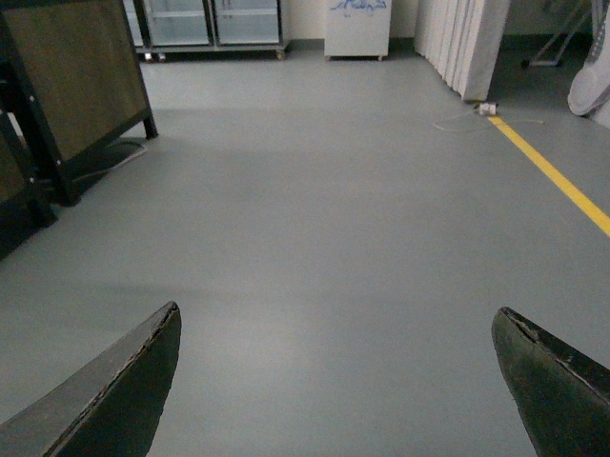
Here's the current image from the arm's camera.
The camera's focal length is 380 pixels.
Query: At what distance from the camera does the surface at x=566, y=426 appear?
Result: 7.5 centimeters
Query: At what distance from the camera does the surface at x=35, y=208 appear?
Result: 115.7 centimeters
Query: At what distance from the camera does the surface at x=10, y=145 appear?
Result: 106.6 centimeters
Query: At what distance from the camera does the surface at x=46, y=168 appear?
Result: 122.6 centimeters
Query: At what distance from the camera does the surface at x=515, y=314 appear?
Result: 9.3 centimeters
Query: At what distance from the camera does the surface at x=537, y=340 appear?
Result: 8.3 centimeters
